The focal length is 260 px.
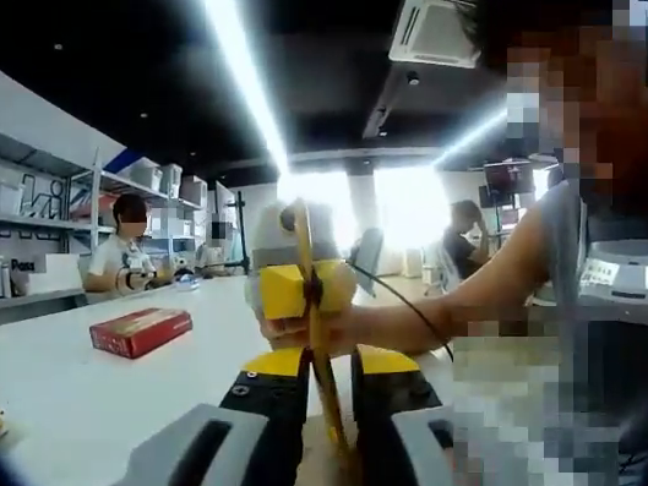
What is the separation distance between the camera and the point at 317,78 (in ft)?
8.44

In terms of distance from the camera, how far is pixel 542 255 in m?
0.27

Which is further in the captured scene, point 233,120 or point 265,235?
point 233,120

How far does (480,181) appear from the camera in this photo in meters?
4.70

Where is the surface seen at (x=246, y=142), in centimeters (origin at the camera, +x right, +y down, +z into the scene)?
(-127.1, -160.6, 385.8)

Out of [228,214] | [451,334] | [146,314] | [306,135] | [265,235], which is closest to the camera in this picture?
[265,235]

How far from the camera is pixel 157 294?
3.792 feet

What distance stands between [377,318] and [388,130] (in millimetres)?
4330

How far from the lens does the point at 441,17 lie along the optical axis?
1.16 m

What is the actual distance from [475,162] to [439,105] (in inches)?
86.08

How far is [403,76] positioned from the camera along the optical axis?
8.267 ft

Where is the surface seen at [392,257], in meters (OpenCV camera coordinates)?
(1.278, 0.282, 4.742)

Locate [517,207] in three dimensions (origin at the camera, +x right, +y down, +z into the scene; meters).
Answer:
(2.178, -0.374, 2.314)

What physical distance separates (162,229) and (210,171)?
1924 mm

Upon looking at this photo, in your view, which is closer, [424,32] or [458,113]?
[424,32]

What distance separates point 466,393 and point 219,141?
421.6cm

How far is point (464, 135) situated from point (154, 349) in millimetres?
4950

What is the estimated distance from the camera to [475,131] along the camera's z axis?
138.31 inches

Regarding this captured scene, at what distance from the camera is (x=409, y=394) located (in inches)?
2.77

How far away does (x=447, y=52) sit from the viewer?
1.58 m

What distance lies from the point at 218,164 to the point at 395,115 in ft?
10.50

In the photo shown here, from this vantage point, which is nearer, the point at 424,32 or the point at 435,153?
the point at 424,32

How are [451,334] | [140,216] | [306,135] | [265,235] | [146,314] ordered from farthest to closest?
[306,135]
[140,216]
[146,314]
[451,334]
[265,235]
